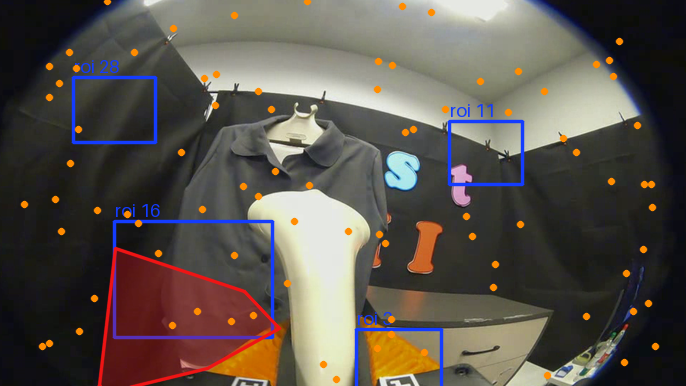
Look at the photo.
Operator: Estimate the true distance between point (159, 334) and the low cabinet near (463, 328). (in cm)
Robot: 123.5 cm
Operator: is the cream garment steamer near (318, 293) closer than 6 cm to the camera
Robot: no
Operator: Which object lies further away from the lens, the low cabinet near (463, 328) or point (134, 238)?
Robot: point (134, 238)
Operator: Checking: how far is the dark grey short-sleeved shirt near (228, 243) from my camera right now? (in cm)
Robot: 41.2 cm
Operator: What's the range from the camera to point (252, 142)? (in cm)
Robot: 50.8 cm
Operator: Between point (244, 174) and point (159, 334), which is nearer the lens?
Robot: point (244, 174)
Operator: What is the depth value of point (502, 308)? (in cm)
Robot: 46.7 cm
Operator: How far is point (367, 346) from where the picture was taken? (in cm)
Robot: 8.9 cm
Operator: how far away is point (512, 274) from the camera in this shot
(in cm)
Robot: 109.3 cm
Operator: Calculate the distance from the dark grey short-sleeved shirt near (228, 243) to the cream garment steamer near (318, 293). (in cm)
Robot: 37.8 cm
